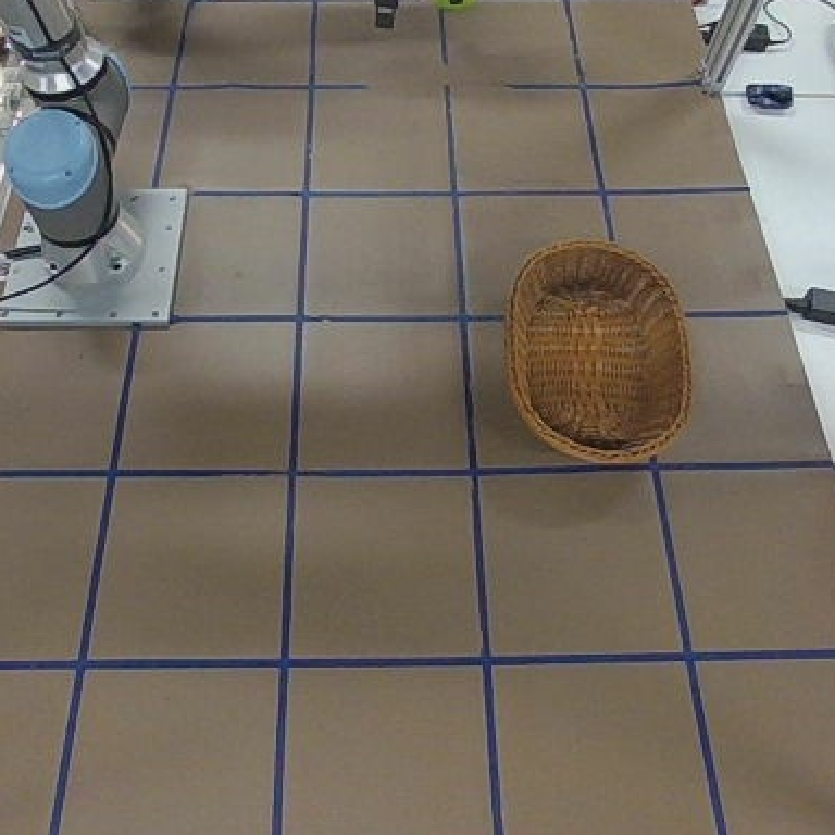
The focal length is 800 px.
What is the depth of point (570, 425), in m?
1.078
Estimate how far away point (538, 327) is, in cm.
115.3
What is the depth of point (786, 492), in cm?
104.5
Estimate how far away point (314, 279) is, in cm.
121.9
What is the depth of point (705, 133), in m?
1.356
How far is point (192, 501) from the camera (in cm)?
104.8
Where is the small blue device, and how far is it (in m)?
(759, 94), 1.492 m
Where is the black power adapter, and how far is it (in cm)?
(818, 305), 125.9 cm
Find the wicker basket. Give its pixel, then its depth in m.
(599, 344), 1.136 m
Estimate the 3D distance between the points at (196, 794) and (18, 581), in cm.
33.9
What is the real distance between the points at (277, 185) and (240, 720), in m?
0.799
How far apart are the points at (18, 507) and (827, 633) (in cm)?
101.4
